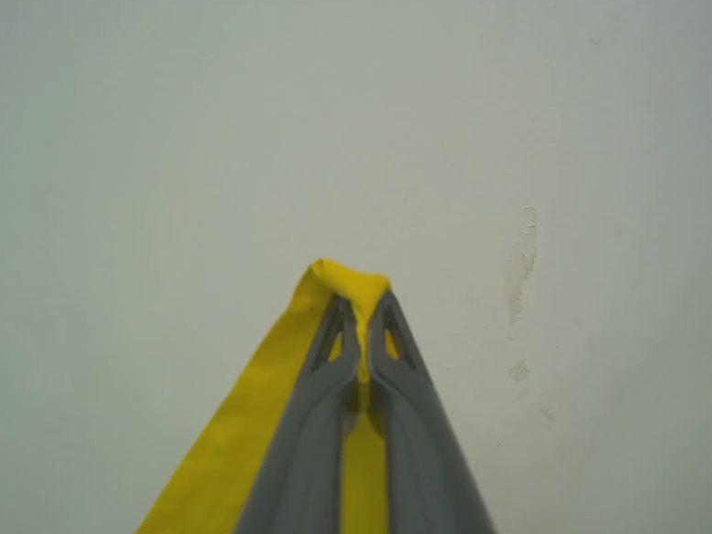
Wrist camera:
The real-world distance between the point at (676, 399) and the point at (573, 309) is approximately 12.3 centimeters.
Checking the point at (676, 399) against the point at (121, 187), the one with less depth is the point at (121, 187).
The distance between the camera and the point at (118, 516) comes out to 31.5 centimeters.
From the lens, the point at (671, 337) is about 34.9 centimeters away.
